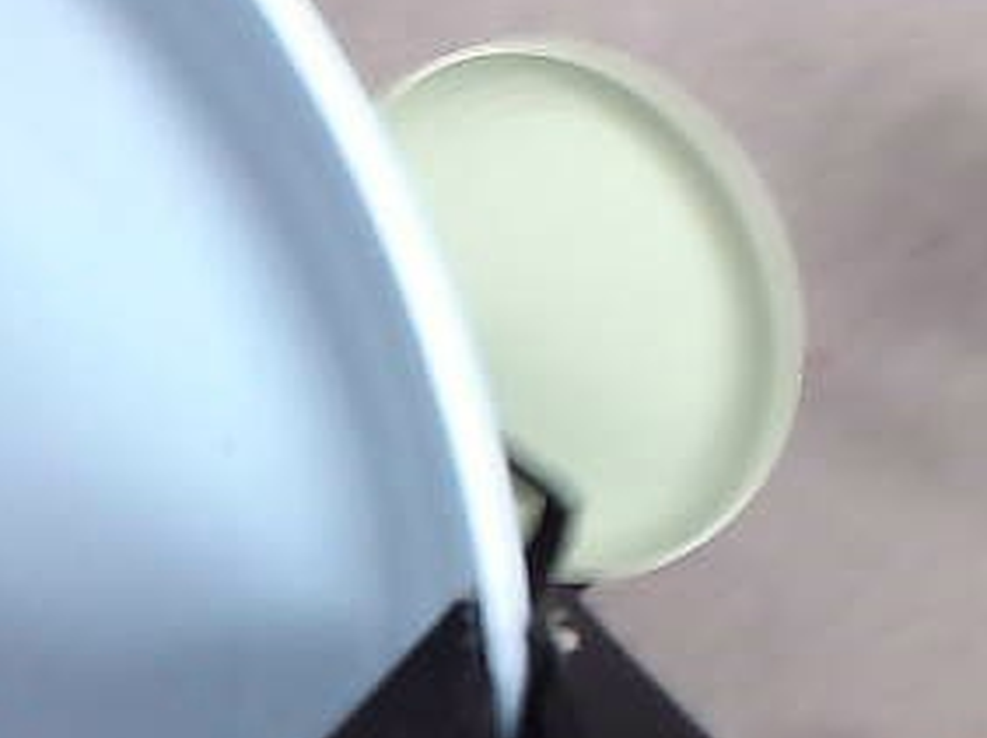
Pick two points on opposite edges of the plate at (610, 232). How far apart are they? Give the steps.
Real span ≈ 18.1 cm
Edge pixels: (537, 43), (717, 525)
Span in the image = √((717 - 537)² + (525 - 43)²) = 515 px
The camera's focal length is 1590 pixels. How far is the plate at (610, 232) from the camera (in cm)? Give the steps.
Depth = focal length × real span / span in the image = 1590 × 18.1 / 515 = 55.9 cm
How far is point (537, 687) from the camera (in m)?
0.113
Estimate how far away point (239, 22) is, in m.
0.131
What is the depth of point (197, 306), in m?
0.157
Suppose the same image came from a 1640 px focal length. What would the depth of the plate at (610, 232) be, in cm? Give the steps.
Depth = focal length × real span / span in the image = 1640 × 18.1 / 515 = 57.6 cm
